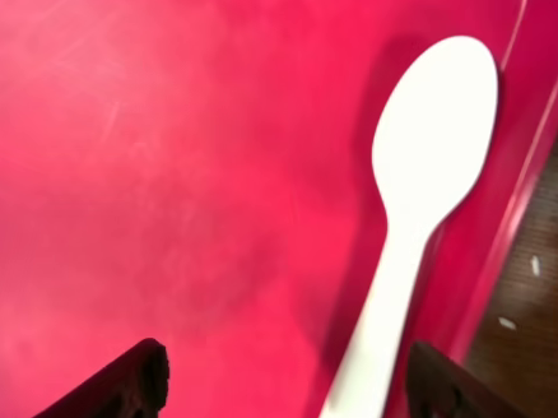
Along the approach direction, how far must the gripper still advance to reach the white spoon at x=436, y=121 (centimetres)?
5.2
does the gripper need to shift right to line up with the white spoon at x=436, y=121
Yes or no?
Yes
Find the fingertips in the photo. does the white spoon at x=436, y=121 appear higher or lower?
Higher
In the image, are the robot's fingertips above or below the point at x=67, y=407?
Above
